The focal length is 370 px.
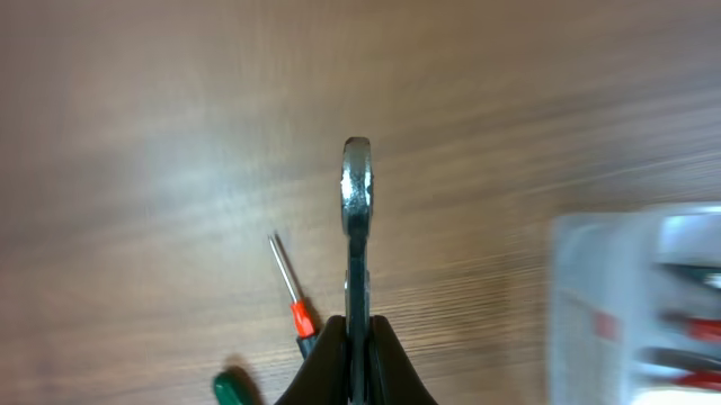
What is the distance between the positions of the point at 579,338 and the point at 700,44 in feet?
0.681

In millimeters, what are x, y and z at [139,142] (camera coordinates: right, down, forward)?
(-159, -44, 260)

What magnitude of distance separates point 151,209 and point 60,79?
0.115m

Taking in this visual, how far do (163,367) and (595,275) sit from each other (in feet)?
1.032

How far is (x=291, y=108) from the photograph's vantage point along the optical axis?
0.826ft

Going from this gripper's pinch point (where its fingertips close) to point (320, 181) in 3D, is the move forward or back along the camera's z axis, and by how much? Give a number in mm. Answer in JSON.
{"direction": "forward", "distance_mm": 158}

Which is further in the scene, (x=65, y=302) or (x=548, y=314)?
(x=65, y=302)

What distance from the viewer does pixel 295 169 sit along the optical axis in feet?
0.834

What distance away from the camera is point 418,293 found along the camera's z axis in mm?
254

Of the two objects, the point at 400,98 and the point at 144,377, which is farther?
the point at 144,377

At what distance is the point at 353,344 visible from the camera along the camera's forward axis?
81 millimetres

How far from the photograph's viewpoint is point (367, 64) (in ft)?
0.810

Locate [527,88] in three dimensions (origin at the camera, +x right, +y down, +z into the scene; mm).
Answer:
(110, -77, 242)

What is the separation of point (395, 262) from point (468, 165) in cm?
8.2

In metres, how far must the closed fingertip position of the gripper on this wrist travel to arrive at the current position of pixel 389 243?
0.159

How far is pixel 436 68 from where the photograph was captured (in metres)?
0.244

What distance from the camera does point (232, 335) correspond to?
26.4 centimetres

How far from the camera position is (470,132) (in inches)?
9.67

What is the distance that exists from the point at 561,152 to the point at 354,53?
0.154 m

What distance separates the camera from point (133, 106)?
0.259 m

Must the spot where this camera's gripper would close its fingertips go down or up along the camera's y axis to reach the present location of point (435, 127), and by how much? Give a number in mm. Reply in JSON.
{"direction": "up", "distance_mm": 85}

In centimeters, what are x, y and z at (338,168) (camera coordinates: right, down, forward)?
(-1.6, -2.5, 25.2)

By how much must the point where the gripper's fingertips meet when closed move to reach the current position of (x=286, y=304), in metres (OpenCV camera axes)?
(-0.052, 0.038, 0.165)

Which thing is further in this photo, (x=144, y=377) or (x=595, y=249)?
(x=144, y=377)

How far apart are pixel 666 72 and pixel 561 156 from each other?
0.280ft
